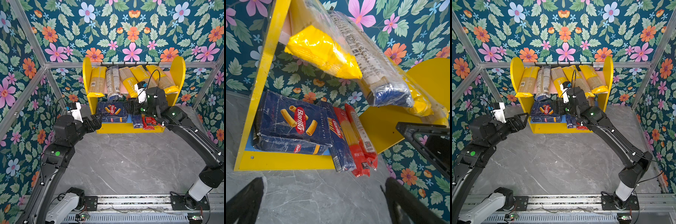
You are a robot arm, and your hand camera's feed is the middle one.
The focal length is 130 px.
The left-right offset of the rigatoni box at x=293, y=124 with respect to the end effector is 0.083 m left.
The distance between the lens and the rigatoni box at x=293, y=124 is 0.335 m.
